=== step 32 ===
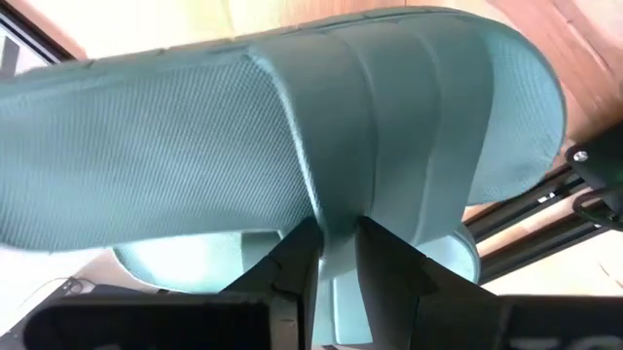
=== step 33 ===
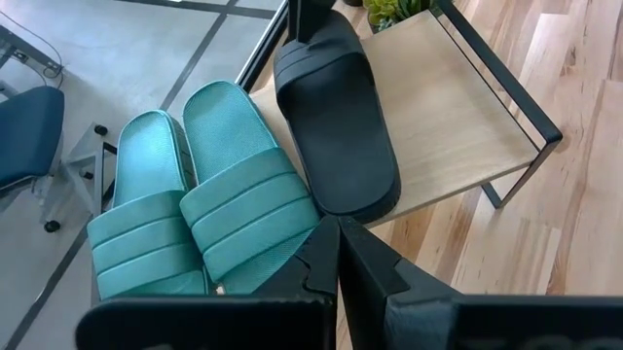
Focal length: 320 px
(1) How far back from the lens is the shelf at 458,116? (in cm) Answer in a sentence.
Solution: The distance from the camera to the shelf at 458,116 comes out to 28.1cm.
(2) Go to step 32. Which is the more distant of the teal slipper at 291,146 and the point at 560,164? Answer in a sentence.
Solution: Given the teal slipper at 291,146 and the point at 560,164, the farther one from the lens is the point at 560,164.
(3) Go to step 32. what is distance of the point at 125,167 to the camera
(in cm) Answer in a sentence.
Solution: Measured from the camera, the point at 125,167 is 9.7cm away.
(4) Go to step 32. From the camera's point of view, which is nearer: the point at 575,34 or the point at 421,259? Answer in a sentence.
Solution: Between the point at 575,34 and the point at 421,259, the lens is nearest to the point at 421,259.
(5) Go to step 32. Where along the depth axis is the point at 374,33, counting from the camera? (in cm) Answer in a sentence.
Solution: The z-distance from the camera to the point at 374,33 is 10.2cm.
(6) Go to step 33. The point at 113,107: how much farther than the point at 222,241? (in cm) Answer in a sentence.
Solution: The extra depth of the point at 113,107 over the point at 222,241 is 193.1cm.
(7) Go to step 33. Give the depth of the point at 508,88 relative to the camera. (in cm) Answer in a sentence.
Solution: Looking through the camera, the point at 508,88 is about 24.0cm away.
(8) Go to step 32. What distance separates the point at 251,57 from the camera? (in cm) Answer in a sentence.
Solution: From where the picture was taken, the point at 251,57 is about 8.7cm away.
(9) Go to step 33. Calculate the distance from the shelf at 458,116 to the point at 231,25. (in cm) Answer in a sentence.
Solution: Going straight from the shelf at 458,116 to the point at 231,25 covers 219.0cm.
